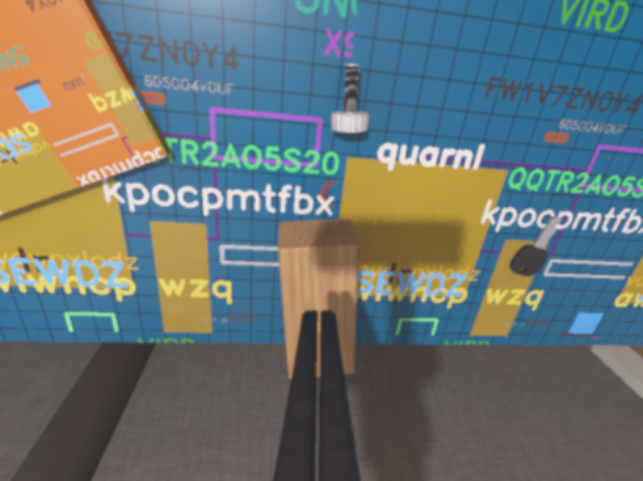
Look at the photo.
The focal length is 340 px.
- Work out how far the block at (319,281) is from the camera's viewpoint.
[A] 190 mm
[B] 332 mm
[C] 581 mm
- [A]
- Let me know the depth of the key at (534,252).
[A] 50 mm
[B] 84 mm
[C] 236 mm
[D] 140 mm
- [C]
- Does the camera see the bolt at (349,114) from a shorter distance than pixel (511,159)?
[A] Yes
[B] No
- [A]
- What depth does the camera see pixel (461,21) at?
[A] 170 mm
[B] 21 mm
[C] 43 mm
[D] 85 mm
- [A]
